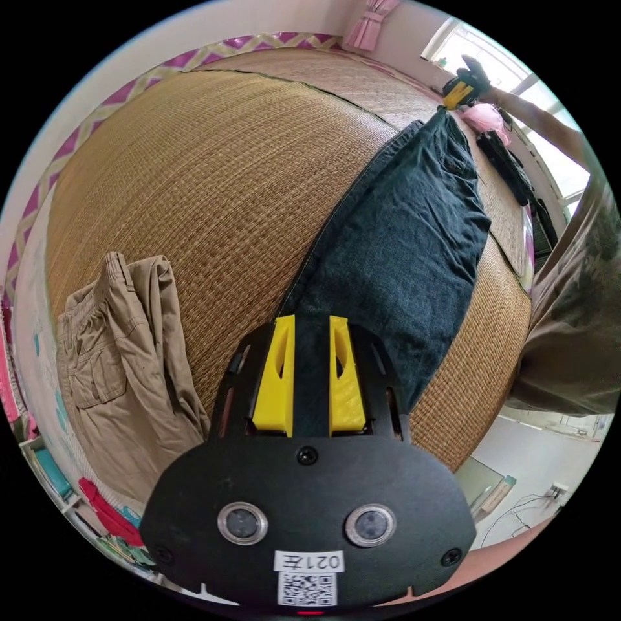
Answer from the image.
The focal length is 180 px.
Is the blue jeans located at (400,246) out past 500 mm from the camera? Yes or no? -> no
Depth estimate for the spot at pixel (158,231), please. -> approx. 249 mm
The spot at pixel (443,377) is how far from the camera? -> approx. 322 mm
